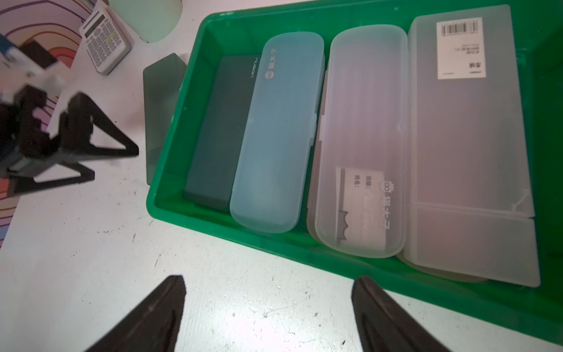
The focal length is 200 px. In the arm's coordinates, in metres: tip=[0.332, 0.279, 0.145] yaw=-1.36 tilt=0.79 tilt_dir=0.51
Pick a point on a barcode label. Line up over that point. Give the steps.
Barcode label: pixel (462, 27)
Where the gripper would land: (303, 264)
Offset right in the image ~ 0.155 m
Offset up in the image ~ 0.197 m
Image right, in the arm's axes = (cos(yaw), sin(yaw)) = (cos(-1.36), sin(-1.36)) = (0.209, -0.978)
Image up, in the arm's axes = (-sin(yaw), cos(yaw)) = (0.978, 0.209)
Move = offset right * image right + offset up * image up = 0.155 * (0.209, -0.978) + 0.197 * (0.978, 0.209) = (0.225, -0.110) m
Target = tip + move = (0.332, 0.279) + (0.225, -0.110) = (0.557, 0.169) m
Length of the move = sqrt(0.225**2 + (-0.110)**2) = 0.250 m
Lined up before moving (within 0.02 m)? 0.250 >= 0.02, so no
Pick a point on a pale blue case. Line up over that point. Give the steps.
Pale blue case: pixel (278, 138)
Where the gripper would land: (303, 264)
Offset right in the image ~ -0.024 m
Offset up in the image ~ 0.122 m
Image right, in the arm's axes = (cos(yaw), sin(yaw)) = (cos(-1.36), sin(-1.36)) = (0.209, -0.978)
Image up, in the arm's axes = (-sin(yaw), cos(yaw)) = (0.978, 0.209)
Move = offset right * image right + offset up * image up = -0.024 * (0.209, -0.978) + 0.122 * (0.978, 0.209) = (0.114, 0.049) m
Target = tip + move = (0.332, 0.279) + (0.114, 0.049) = (0.446, 0.328) m
Length of the move = sqrt(0.114**2 + 0.049**2) = 0.124 m
Lined up before moving (within 0.02 m)? 0.124 >= 0.02, so no
